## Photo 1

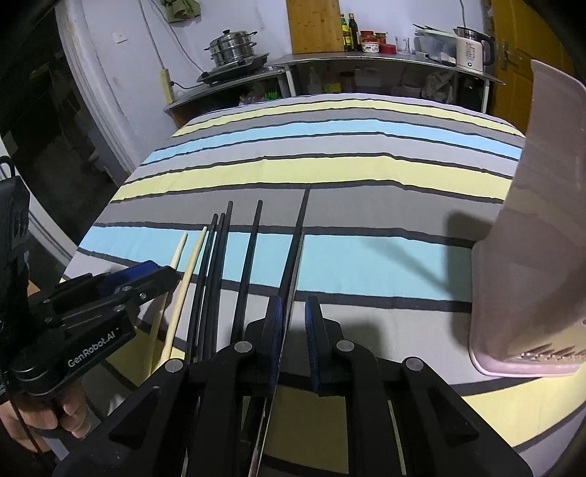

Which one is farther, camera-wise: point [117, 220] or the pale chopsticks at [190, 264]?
Probably point [117, 220].

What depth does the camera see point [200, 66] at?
About 111.9cm.

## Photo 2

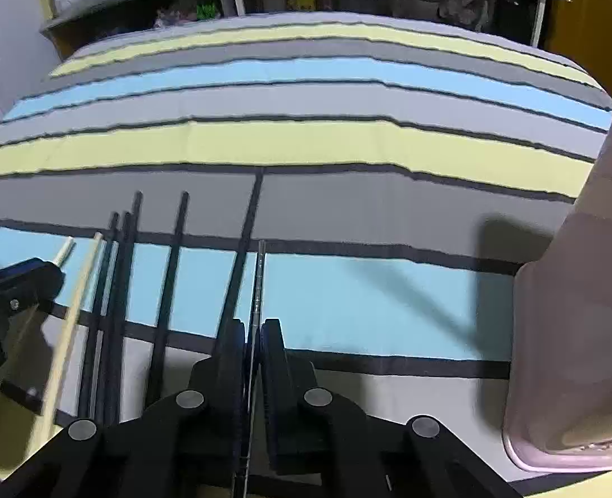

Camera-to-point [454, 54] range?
28.9cm or so.

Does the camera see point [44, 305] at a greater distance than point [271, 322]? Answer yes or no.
yes

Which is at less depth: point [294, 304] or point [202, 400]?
It looks like point [202, 400] is nearer.

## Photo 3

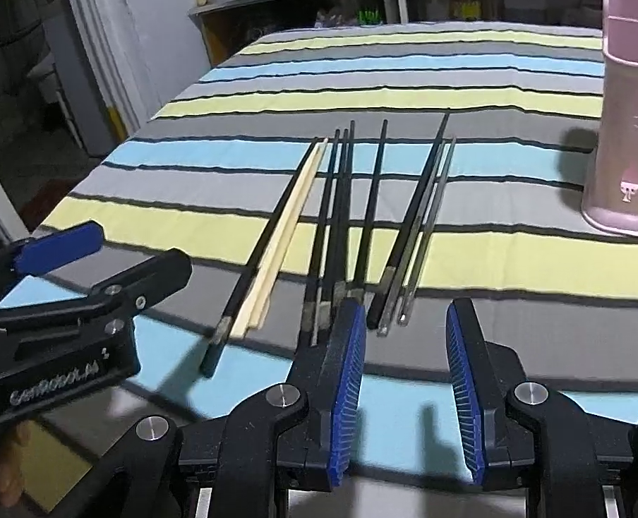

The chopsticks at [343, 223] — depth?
I'd say 28.7cm.

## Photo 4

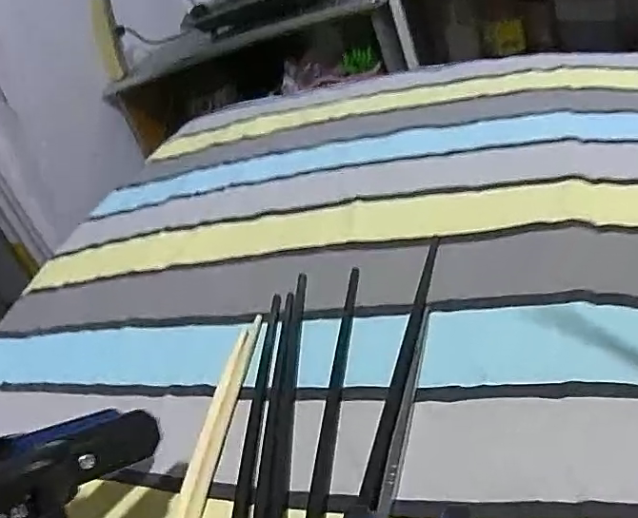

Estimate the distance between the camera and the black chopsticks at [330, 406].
The black chopsticks at [330, 406] sit about 23.7cm away.

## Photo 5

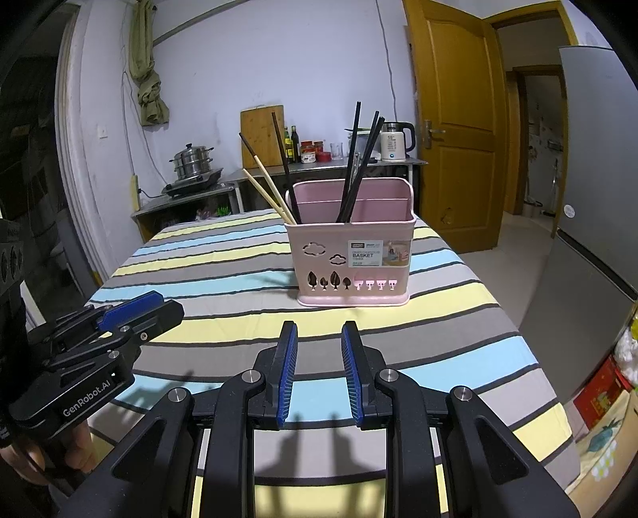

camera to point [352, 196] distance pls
Estimated at 26.2cm.

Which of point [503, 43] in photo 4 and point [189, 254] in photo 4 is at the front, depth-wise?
Point [189, 254] in photo 4 sits closer.

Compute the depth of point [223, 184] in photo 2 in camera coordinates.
18.7cm from the camera.

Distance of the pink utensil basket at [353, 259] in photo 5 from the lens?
Depth: 27.6cm.

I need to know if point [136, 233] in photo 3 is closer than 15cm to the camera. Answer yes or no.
no

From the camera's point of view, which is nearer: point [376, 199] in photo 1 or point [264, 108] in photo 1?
I'd say point [376, 199] in photo 1.

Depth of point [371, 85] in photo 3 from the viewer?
Close to 44.2cm.

